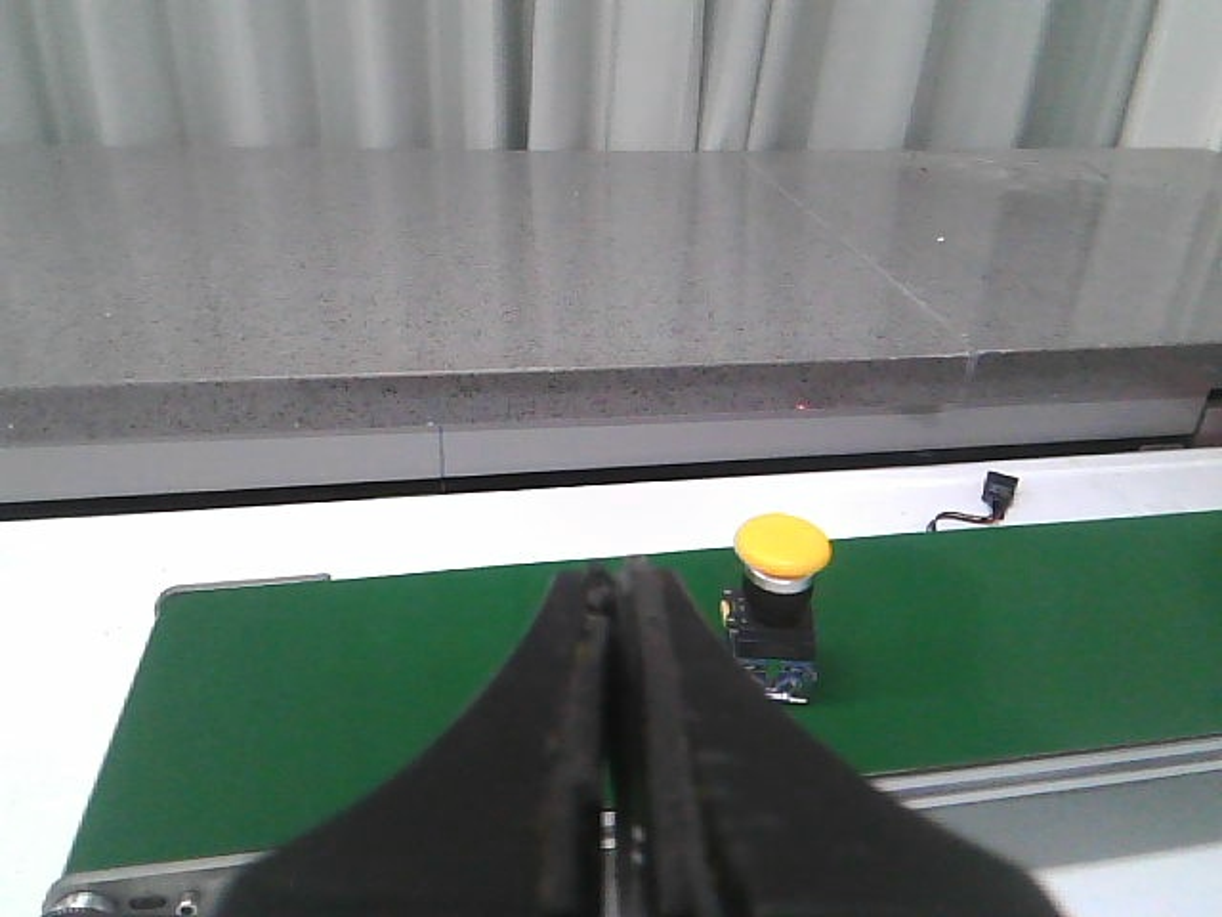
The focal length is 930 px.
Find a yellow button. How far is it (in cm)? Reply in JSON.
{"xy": [778, 545], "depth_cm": 38.1}
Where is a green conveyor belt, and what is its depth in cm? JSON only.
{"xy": [990, 644], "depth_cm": 42.9}
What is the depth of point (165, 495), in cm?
62.2
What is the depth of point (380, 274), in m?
0.76
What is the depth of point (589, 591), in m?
0.11
